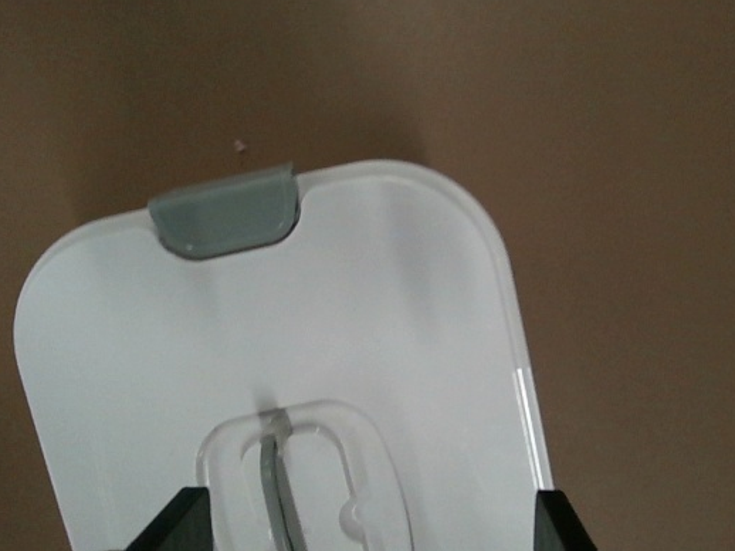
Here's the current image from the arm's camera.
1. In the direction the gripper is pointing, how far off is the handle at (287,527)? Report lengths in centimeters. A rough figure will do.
Around 9 cm to go.
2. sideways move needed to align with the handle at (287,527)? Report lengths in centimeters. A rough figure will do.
Looks like 5 cm left.
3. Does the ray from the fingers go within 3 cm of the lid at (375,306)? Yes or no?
no
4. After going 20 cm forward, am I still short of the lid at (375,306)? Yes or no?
no
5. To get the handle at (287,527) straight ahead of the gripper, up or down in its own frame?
Shift down.
